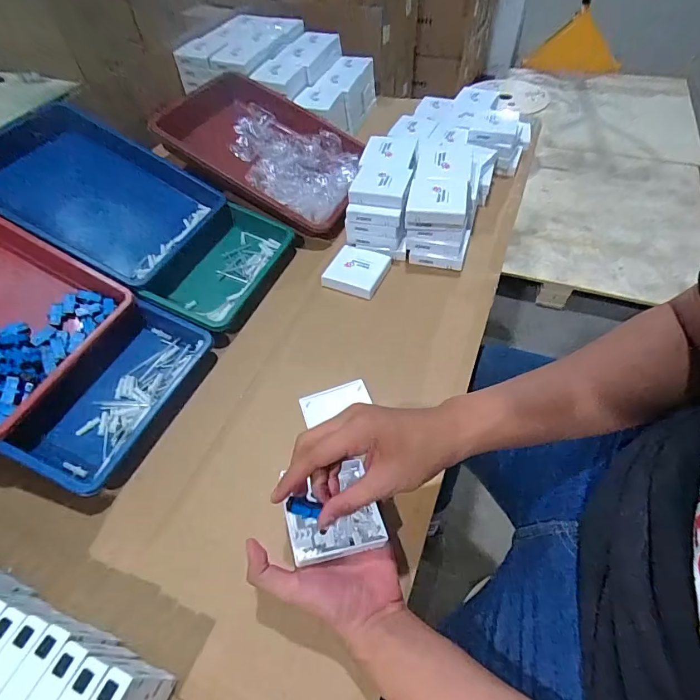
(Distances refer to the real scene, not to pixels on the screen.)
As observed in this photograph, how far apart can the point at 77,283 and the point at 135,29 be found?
1.86 meters

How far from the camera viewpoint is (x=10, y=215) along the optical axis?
544 mm

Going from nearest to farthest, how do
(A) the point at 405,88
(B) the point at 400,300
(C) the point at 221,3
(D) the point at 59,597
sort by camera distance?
1. (D) the point at 59,597
2. (B) the point at 400,300
3. (C) the point at 221,3
4. (A) the point at 405,88

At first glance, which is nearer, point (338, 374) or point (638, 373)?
point (638, 373)

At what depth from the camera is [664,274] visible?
5.033ft

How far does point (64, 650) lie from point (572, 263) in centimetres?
175.7

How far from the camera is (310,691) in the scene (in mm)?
356

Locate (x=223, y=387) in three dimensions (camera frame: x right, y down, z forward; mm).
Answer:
(-166, 49, 541)

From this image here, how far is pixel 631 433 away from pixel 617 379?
0.181ft

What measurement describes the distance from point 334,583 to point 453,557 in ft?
2.71

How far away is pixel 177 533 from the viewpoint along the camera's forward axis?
1.466 feet

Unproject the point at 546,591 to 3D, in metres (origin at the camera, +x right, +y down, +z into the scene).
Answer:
(0.167, 0.205, 0.352)

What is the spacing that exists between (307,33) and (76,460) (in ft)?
2.94

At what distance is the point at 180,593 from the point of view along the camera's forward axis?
1.335ft

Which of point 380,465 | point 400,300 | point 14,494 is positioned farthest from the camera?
point 400,300

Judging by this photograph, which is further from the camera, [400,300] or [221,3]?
[221,3]

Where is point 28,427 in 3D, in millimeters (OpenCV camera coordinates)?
(-362, 87, 465)

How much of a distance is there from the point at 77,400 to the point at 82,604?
0.23 metres

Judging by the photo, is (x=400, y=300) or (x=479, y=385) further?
(x=400, y=300)

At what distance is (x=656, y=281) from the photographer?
4.981ft

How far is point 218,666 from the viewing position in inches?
14.57

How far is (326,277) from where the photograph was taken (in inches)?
25.32

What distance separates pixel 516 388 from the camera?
1.236 ft
